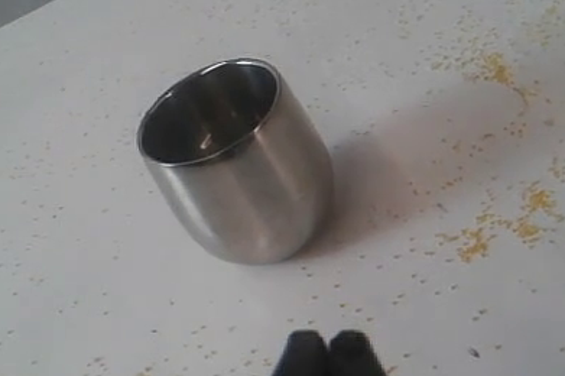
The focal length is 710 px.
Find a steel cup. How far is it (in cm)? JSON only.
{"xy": [236, 162], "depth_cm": 27.9}
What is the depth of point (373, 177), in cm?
34.8
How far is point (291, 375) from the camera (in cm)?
9.8
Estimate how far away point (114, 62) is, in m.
0.54
